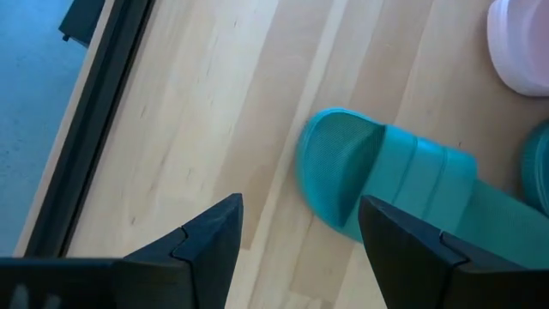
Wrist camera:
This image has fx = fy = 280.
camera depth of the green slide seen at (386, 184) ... 22.0 cm.
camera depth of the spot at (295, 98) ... 25.6 cm.
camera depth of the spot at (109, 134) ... 23.5 cm.
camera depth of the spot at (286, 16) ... 25.4 cm.
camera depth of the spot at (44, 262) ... 3.6 cm.
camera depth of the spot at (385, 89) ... 26.7 cm.
